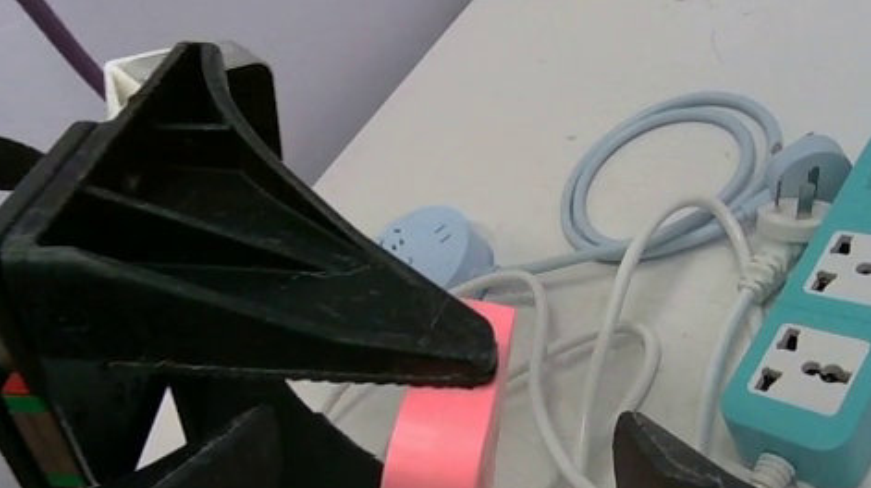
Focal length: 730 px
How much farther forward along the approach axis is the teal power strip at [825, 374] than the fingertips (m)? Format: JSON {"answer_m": 0.081}
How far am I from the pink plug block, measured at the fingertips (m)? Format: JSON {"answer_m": 0.026}
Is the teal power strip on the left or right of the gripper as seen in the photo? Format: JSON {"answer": "right"}
